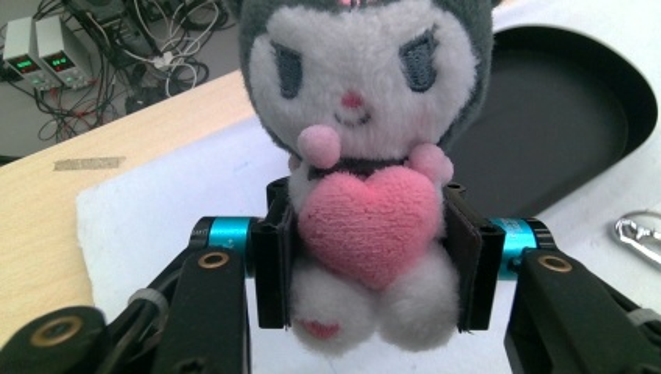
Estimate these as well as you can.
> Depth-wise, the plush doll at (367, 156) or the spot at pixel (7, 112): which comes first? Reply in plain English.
Of the plush doll at (367, 156) and the spot at pixel (7, 112), nearest the camera position is the plush doll at (367, 156).
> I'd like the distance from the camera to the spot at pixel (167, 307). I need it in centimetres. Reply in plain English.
From where the picture was taken, the spot at pixel (167, 307) is about 6.8 centimetres away.
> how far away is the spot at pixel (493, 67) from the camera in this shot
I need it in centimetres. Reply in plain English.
Along the camera's viewing axis, the spot at pixel (493, 67) is 33.0 centimetres out.
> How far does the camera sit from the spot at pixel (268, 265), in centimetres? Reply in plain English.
Relative to the camera, the spot at pixel (268, 265) sits at a depth of 7.7 centimetres.
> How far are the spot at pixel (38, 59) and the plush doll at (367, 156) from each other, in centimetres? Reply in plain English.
The 3D distance between the spot at pixel (38, 59) and the plush doll at (367, 156) comes to 150.1 centimetres.
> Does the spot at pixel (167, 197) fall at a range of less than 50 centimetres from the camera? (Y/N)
Y
